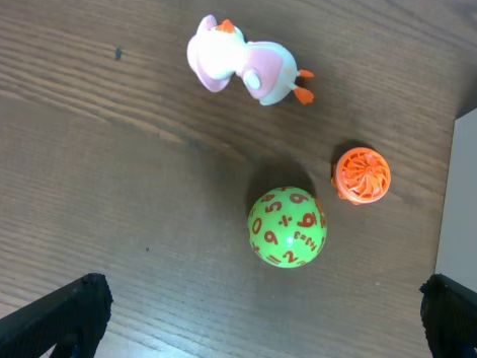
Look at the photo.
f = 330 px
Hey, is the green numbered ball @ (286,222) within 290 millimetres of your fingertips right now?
yes

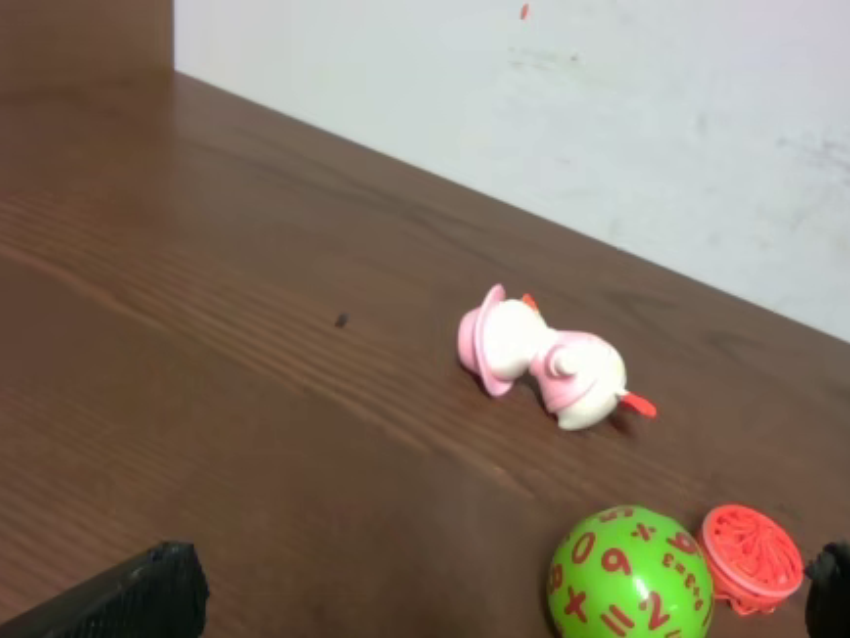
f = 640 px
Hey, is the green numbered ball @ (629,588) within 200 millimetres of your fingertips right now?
yes

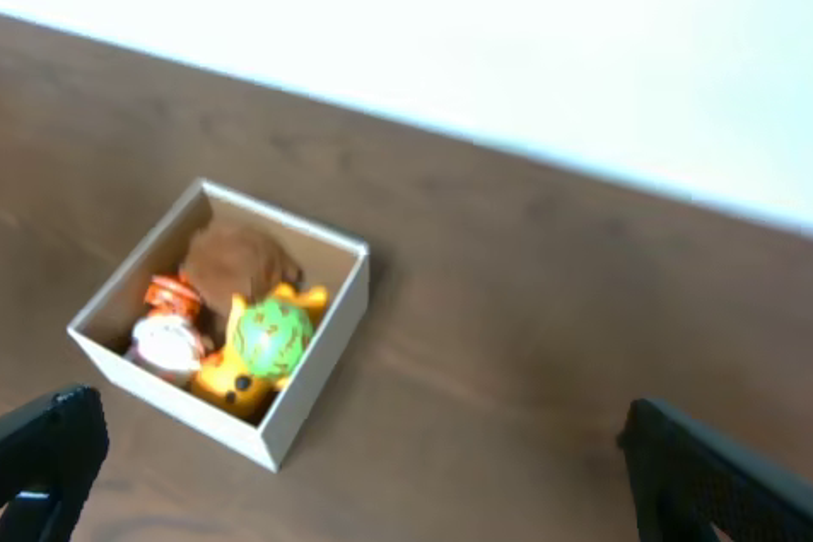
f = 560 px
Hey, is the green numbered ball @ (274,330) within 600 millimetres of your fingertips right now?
yes

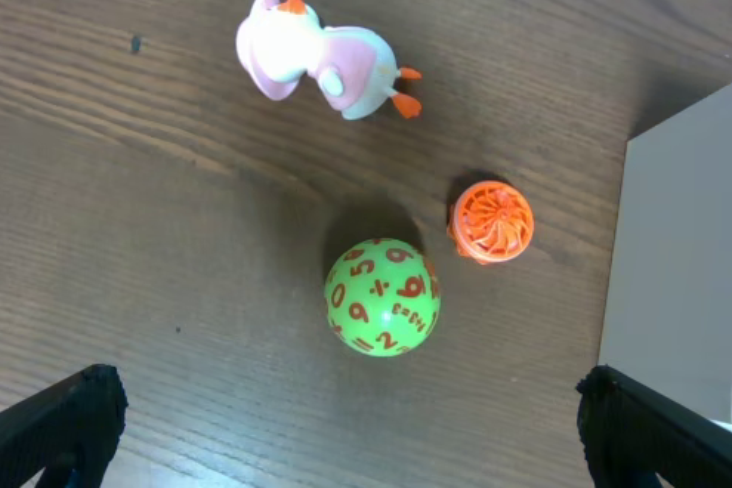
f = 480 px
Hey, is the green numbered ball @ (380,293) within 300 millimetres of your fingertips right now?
yes

